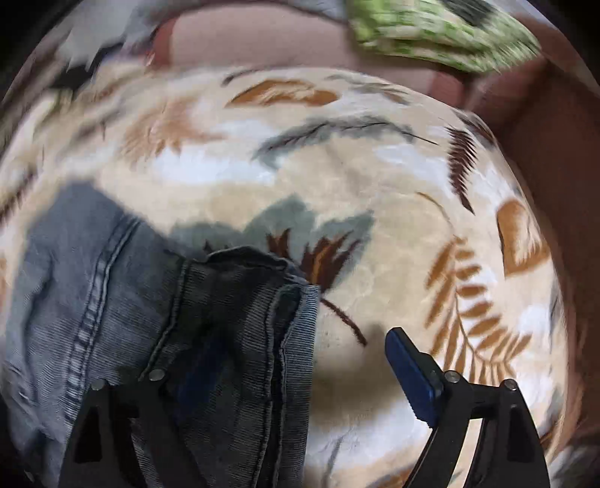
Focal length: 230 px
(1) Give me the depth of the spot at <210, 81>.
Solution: 26.4 cm
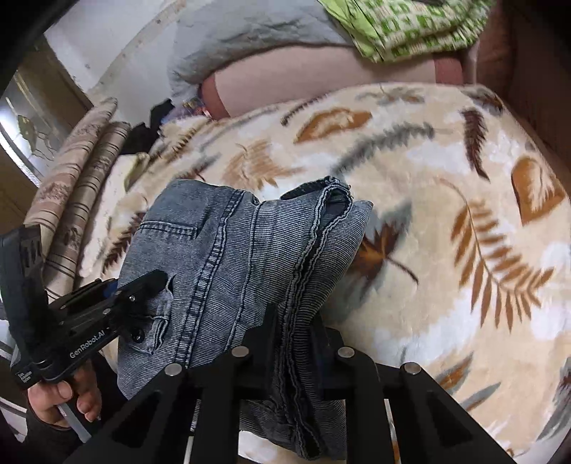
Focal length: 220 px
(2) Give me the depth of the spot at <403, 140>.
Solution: 25.7 cm
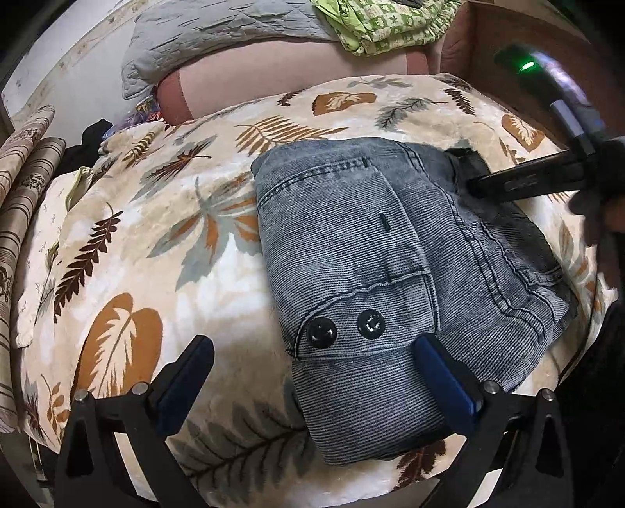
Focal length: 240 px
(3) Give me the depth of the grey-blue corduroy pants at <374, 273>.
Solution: 11.4 cm
